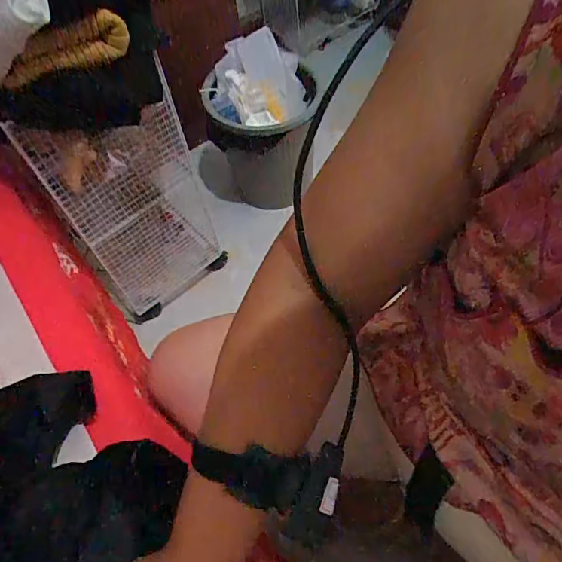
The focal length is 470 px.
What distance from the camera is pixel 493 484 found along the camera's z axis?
34.2 cm

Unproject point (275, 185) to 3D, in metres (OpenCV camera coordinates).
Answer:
(-0.015, -0.245, 1.199)

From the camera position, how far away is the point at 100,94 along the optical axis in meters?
0.61

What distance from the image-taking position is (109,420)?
0.46 metres

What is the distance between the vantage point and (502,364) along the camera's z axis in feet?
0.79

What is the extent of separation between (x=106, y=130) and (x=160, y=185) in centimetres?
16.8

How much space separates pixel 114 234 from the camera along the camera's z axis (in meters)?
0.82

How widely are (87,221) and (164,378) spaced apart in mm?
309

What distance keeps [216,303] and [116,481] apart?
780 millimetres

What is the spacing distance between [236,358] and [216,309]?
833 millimetres

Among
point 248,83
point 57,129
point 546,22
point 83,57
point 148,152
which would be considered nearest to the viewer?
point 546,22

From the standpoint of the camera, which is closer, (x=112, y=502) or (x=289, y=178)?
(x=112, y=502)

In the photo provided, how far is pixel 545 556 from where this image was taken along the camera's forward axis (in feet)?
1.06

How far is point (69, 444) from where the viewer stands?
0.44 meters

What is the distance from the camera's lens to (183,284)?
1052mm

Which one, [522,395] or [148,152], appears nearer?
[522,395]

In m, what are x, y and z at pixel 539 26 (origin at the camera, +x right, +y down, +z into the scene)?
(0.103, -0.102, 0.186)

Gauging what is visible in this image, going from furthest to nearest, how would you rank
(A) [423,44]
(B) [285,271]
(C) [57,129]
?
(C) [57,129], (B) [285,271], (A) [423,44]

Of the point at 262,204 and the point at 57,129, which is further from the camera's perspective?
the point at 262,204

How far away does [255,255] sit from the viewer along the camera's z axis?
1143mm

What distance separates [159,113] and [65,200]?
0.635 feet

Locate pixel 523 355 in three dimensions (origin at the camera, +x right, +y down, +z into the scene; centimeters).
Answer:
(12.0, 3.7, 23.2)

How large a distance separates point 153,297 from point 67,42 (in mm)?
583
